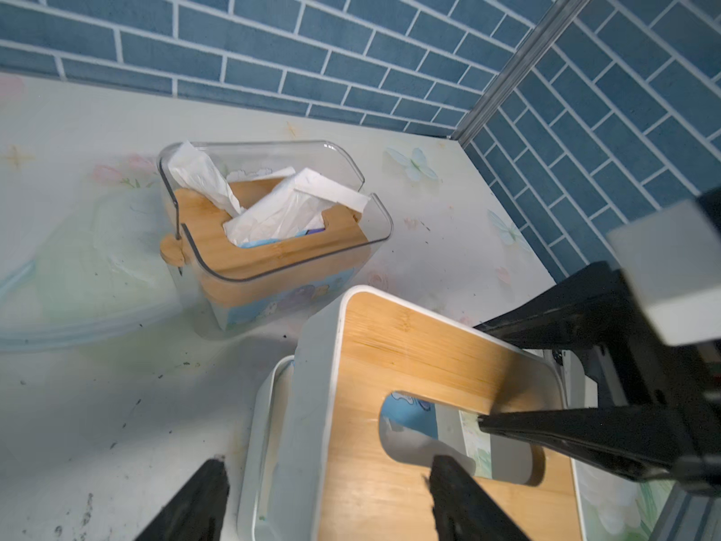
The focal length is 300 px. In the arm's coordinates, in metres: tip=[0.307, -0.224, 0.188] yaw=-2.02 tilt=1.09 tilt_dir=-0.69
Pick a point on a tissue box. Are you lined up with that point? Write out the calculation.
Tissue box: pixel (258, 282)
Spot straight below the gripper: (312, 465)
Offset right in the picture: about -0.016 m
Offset up in the picture: about 0.110 m
Picture right, in the arm's axes = (cos(yaw), sin(yaw)) = (cos(-2.02), sin(-2.02)) = (-0.434, -0.901)
Picture up, in the arm's axes = (-sin(yaw), cos(yaw)) = (0.901, -0.434)
Move = offset right * picture right + offset up * picture up = -0.016 * (-0.434, -0.901) + 0.110 * (0.901, -0.434) = (0.106, -0.033) m
Goal = tip + move = (0.307, -0.224) + (0.106, -0.033) = (0.413, -0.257) m
Distance to move = sqrt(0.106^2 + (-0.033)^2) = 0.111 m
Lined up (within 0.02 m)? 0.111 >= 0.02, so no
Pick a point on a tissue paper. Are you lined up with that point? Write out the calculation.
Tissue paper: pixel (289, 209)
Spot straight below the gripper: (312, 465)
Offset right in the picture: about -0.002 m
Offset up in the picture: about 0.175 m
Picture right, in the arm's axes = (cos(yaw), sin(yaw)) = (cos(-2.02), sin(-2.02)) = (-0.434, -0.901)
Picture up, in the arm's axes = (-sin(yaw), cos(yaw)) = (0.901, -0.434)
Move = offset right * picture right + offset up * picture up = -0.002 * (-0.434, -0.901) + 0.175 * (0.901, -0.434) = (0.159, -0.074) m
Goal = tip + move = (0.307, -0.224) + (0.159, -0.074) = (0.466, -0.298) m
Distance to move = sqrt(0.159^2 + (-0.074)^2) = 0.175 m
Lined up (within 0.02 m)? 0.175 >= 0.02, so no
